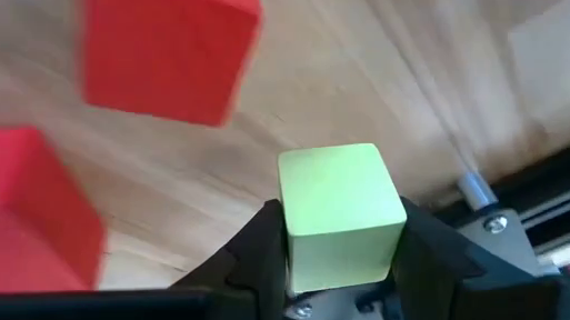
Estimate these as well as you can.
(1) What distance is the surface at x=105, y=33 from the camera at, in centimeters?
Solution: 6.5 cm.
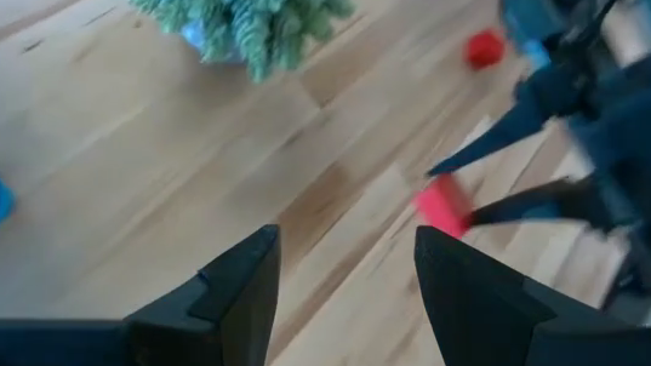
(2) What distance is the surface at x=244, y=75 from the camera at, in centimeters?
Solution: 33.8 cm.
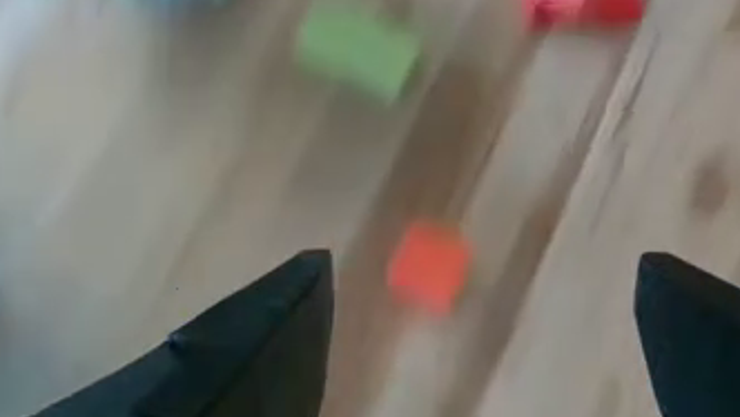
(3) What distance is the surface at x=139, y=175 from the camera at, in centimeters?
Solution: 36.7 cm.
